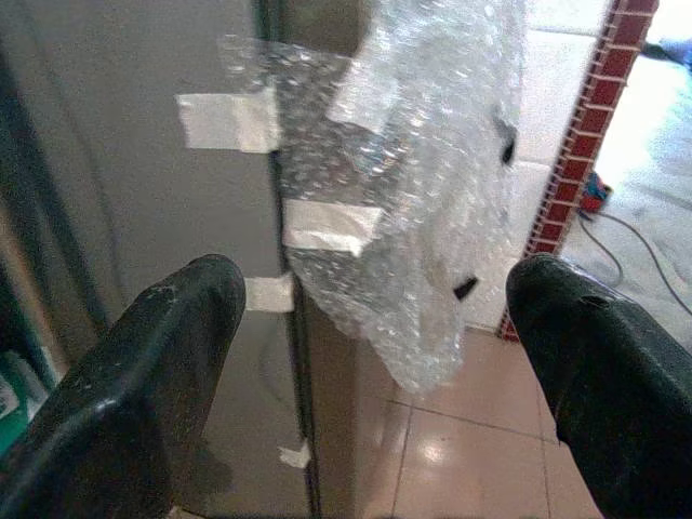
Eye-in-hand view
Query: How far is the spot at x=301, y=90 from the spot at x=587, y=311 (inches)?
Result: 9 in
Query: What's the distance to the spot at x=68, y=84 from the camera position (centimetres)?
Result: 29 cm
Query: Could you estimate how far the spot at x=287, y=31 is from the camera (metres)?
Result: 0.24 m
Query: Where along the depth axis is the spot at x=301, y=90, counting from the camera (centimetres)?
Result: 25 cm
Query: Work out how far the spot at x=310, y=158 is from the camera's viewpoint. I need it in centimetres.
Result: 27 cm
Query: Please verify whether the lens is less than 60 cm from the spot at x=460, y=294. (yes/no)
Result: yes
